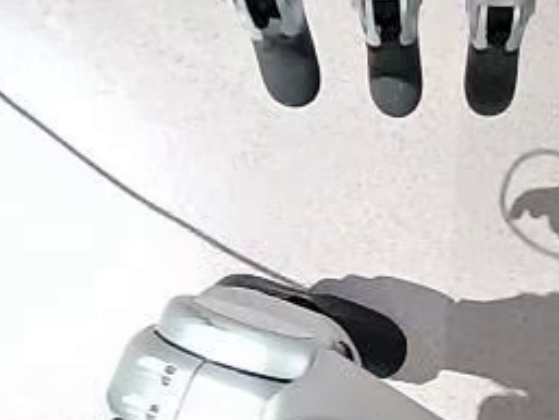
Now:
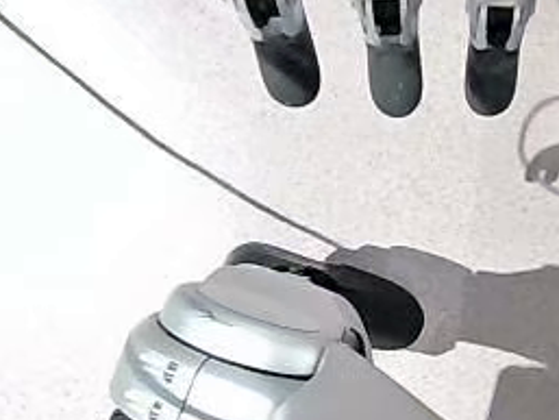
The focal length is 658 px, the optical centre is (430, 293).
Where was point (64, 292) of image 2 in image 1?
[49, 339]
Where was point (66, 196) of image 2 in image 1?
[49, 244]
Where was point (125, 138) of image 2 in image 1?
[107, 184]
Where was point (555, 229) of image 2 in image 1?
[533, 251]
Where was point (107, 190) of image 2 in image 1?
[90, 236]
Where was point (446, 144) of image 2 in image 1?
[423, 173]
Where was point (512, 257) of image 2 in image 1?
[494, 285]
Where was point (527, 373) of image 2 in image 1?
[510, 401]
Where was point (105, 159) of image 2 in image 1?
[88, 206]
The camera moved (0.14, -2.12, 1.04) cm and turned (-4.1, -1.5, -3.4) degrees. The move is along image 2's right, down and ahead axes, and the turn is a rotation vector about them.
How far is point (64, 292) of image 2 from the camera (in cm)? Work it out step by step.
In image 1: (49, 339)
Lens distortion: small
With the camera's turn undone = (49, 339) rotated by (4.1, 1.5, 3.4) degrees = (71, 270)
Disparity in y = 270 − 292 = -22 px
Pixels from centre = 270 − 293 = -23 px
Depth = (focal length × move down − pixels from centre × move ahead) / disparity = (658 × (-2.12) − (-23) × 1.04) / (-22) = (-1394.96 − (-23.92)) / (-22) = -1371.04 / (-22) = 62.3 cm
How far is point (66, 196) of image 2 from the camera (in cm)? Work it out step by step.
In image 1: (49, 244)
Lens distortion: too large to triangulate
Estimated depth ≈ 60.7 cm
